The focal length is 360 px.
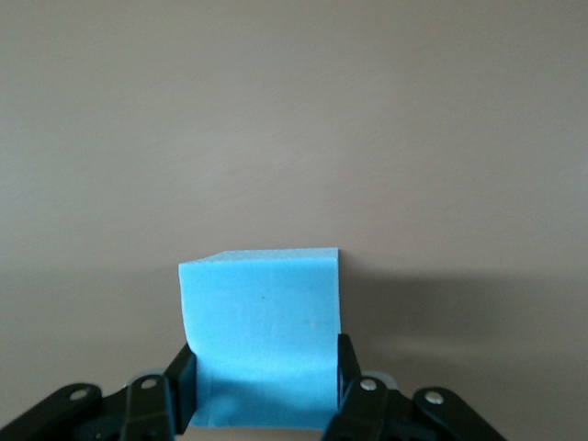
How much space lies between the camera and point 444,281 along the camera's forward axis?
0.182m

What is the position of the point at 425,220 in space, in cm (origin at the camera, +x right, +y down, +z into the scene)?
(6.7, -0.1, 18.4)

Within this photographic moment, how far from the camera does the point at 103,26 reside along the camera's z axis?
0.206 meters

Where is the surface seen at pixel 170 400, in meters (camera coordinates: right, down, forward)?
(-0.041, 0.057, 0.113)

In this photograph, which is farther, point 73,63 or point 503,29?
point 73,63

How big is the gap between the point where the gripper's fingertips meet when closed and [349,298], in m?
0.049

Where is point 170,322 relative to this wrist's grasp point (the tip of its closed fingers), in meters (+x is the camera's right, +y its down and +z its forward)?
(-0.059, -0.004, 0.033)

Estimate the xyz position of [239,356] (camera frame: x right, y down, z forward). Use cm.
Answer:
(-2.1, 4.9, 13.0)

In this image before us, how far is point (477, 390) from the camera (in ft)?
0.588

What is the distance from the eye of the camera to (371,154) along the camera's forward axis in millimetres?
187

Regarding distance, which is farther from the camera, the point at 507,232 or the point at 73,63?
the point at 73,63

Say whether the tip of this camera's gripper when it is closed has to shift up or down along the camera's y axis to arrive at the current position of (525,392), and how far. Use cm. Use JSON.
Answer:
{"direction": "down", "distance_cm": 2.6}

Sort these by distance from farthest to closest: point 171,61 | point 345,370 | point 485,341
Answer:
point 171,61, point 485,341, point 345,370

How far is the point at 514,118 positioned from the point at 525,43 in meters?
0.039

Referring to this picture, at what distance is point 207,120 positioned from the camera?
197 mm

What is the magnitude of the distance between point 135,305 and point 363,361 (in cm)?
12.9

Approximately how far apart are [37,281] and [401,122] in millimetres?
225

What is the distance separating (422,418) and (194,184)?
15.4 centimetres

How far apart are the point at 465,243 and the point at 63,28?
258 millimetres

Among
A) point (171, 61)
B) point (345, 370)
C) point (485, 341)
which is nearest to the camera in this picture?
point (345, 370)

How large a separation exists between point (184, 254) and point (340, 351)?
0.104 m

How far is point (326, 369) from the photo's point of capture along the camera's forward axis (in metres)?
0.127

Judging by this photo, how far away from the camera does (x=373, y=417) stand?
0.317ft

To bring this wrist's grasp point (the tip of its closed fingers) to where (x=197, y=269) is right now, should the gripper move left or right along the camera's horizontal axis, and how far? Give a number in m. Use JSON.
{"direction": "left", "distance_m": 0.026}

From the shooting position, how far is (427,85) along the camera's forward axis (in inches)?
7.29

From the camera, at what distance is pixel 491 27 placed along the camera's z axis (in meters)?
0.183
